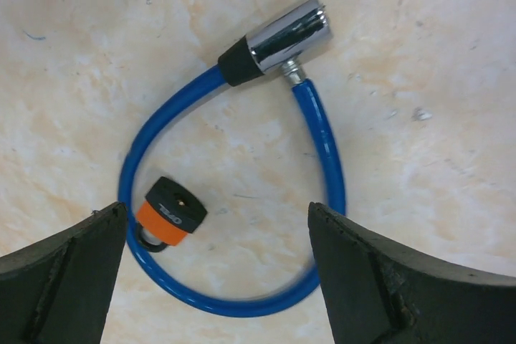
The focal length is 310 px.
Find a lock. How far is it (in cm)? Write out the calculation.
Position in the image: (170, 214)
Endpoints: (145, 202), (186, 235)
Size in the image = √((186 − 145)² + (235 − 202)²) = 53 px
Physical size ≈ 4.0 cm
Distance from the camera = focal length × physical size ÷ size in the image = 310 × 4.0 ÷ 53 = 23.4 cm
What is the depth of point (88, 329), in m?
0.11
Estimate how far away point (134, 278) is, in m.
0.31
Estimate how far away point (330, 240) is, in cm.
11.9
